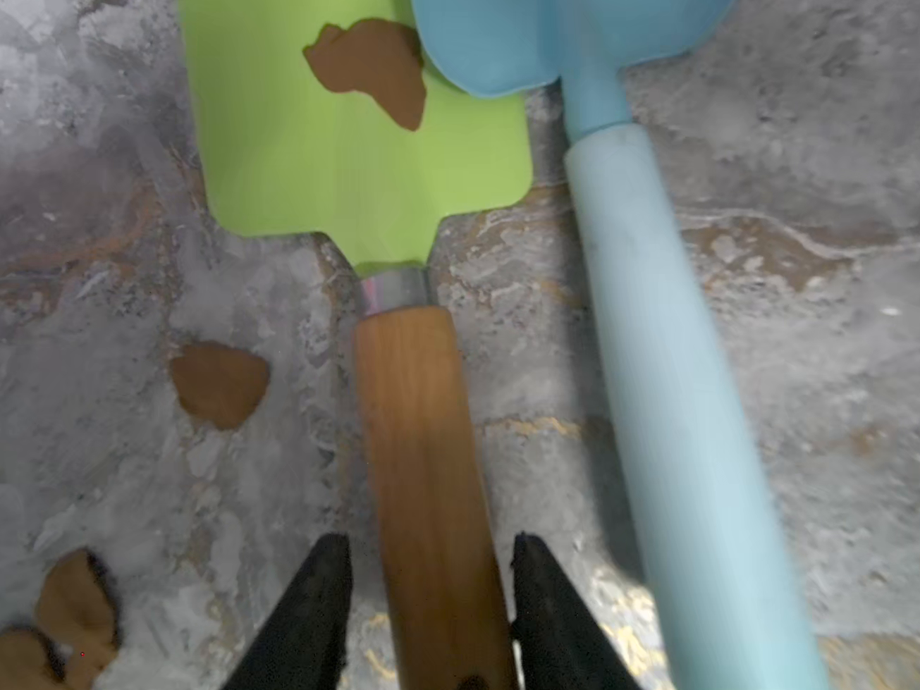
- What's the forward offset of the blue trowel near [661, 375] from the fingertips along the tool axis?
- 1.1 cm
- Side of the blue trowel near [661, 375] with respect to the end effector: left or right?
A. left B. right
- B
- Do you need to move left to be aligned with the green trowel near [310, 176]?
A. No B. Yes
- B
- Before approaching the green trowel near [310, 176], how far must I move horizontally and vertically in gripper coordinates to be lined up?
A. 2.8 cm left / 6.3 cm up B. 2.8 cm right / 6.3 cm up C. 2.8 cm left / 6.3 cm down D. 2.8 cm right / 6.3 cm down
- A
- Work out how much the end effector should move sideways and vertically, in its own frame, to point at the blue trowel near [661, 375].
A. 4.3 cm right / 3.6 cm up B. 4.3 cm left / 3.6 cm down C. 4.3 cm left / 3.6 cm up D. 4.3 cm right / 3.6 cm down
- A
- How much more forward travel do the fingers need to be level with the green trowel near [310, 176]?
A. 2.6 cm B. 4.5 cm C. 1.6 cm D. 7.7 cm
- B
